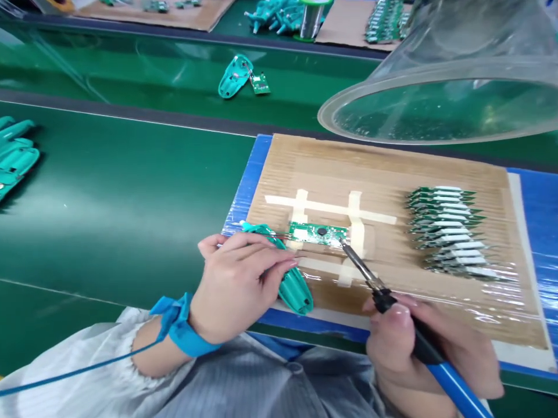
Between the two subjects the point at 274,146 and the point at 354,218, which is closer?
the point at 354,218

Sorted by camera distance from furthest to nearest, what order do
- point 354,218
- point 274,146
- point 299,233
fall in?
1. point 274,146
2. point 354,218
3. point 299,233

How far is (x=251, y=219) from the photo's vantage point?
0.245 m

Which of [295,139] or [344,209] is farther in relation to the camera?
[295,139]

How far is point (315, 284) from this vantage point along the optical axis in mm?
224

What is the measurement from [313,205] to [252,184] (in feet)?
0.329

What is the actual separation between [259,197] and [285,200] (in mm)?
37

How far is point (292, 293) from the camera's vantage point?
0.205m

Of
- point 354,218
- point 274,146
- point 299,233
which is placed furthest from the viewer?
point 274,146

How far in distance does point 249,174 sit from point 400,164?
0.227 metres

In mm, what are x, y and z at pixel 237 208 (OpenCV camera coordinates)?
(-60, -2, 255)

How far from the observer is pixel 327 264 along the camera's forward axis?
0.232 metres

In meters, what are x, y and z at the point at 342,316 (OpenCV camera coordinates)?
(0.071, 0.164, 0.220)

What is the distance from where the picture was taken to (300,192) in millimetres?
264

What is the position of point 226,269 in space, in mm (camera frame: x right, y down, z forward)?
(-40, 62, 137)

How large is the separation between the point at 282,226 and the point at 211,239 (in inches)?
3.99

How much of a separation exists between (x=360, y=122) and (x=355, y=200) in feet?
0.431

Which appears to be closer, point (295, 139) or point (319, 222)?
point (319, 222)

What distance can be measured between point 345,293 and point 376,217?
133 mm

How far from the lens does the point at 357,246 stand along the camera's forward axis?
23.1 centimetres

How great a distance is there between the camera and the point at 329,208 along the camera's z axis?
259 mm

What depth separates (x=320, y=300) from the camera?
0.723 feet

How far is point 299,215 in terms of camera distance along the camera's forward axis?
0.242 meters
